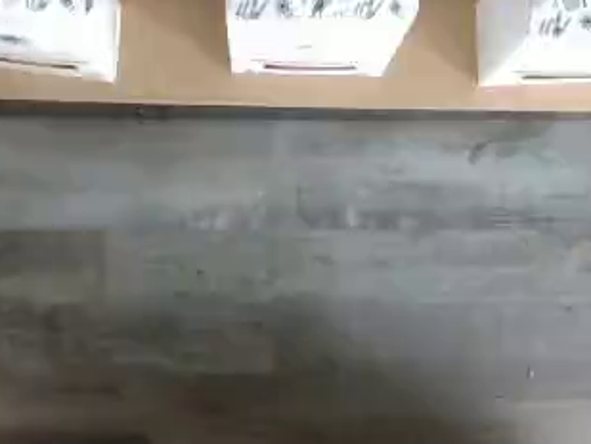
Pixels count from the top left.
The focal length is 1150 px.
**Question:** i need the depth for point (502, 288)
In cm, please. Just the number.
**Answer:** 99.6

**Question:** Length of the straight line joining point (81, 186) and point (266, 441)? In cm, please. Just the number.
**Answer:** 27.2

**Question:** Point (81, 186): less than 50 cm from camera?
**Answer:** no

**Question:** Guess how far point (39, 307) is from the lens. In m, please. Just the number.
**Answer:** 0.982

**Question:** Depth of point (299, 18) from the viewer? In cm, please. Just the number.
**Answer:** 75.9

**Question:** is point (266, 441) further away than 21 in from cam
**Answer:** yes

